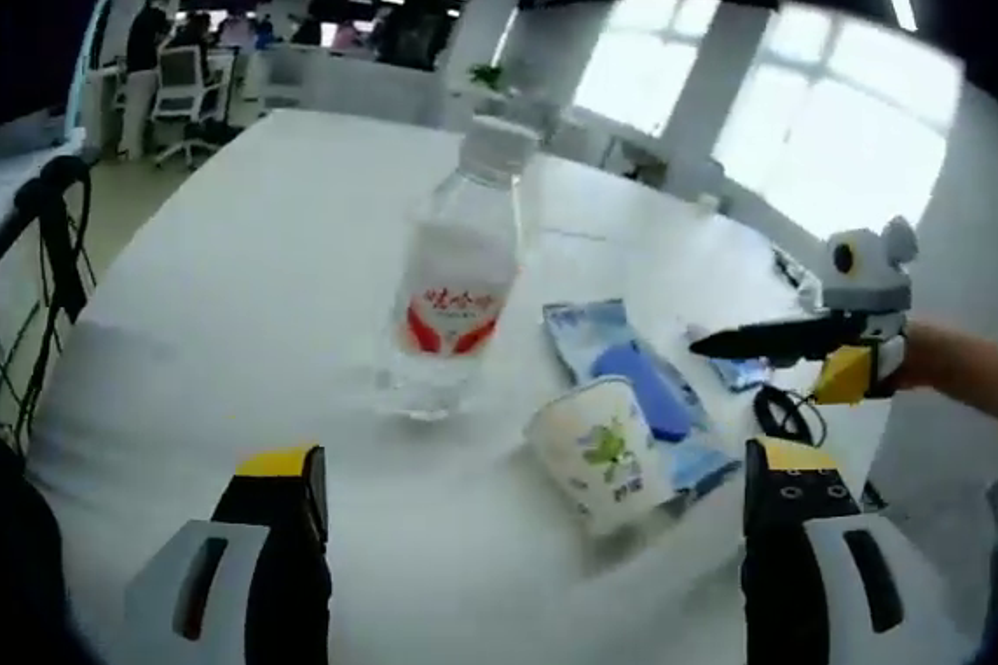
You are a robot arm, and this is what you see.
* **nearer item, the paper cup @ 594,440 vs the bottle @ 464,243:** The bottle
* **the bottle @ 464,243 width estimate:** 5 centimeters
